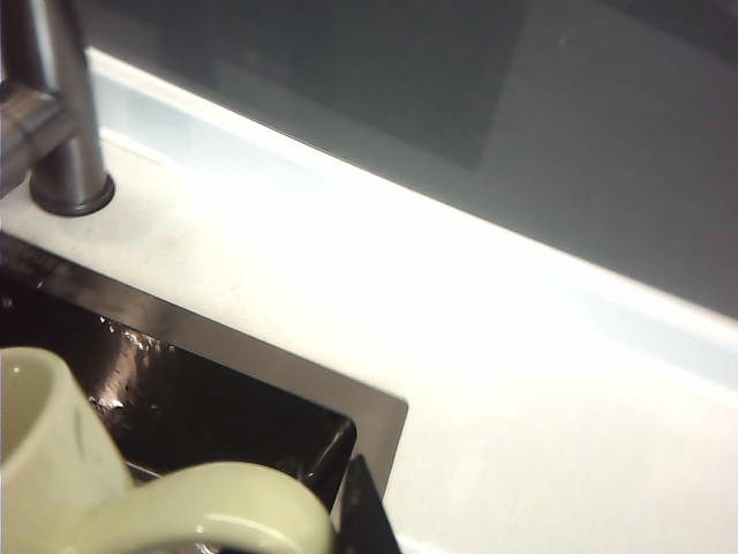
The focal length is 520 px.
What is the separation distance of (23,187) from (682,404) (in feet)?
1.54

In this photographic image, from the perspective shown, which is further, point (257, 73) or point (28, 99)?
point (257, 73)

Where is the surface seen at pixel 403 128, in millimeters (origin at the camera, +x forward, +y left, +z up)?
(328, -17, 92)

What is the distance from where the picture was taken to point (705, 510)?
32.1 centimetres

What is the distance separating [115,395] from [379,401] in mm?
144

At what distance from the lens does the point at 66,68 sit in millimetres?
272

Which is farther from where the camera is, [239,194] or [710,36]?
[239,194]

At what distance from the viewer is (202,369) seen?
0.968 feet

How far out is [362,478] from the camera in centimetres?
8.8

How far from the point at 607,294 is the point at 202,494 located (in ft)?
1.06

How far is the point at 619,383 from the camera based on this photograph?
36.7cm

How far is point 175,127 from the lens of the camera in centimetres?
35.5

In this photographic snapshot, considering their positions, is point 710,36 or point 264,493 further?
point 710,36

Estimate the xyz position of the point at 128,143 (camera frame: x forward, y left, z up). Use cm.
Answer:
(37.8, 17.7, 9.4)

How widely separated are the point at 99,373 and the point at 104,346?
15 mm

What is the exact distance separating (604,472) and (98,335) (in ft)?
1.01

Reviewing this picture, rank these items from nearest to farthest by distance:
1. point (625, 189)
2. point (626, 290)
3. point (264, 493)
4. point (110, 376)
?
point (264, 493) → point (110, 376) → point (625, 189) → point (626, 290)

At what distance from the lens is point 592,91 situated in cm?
28.2

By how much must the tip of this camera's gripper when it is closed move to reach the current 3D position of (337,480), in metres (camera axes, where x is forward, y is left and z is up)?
(0.182, 0.011, -0.071)

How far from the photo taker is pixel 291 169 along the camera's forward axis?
1.149 ft

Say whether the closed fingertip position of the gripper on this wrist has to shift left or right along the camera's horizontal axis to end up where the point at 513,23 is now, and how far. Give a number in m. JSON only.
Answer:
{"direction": "right", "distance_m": 0.079}

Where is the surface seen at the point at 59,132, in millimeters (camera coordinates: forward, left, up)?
(284, 170, 77)

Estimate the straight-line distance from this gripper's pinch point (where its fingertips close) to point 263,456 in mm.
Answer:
199

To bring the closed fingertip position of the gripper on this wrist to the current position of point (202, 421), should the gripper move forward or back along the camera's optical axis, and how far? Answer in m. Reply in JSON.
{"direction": "forward", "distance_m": 0.185}

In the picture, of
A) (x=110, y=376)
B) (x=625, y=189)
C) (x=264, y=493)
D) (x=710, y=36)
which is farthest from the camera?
(x=625, y=189)

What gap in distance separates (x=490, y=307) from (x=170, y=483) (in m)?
0.32

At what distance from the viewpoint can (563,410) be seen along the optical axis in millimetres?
342
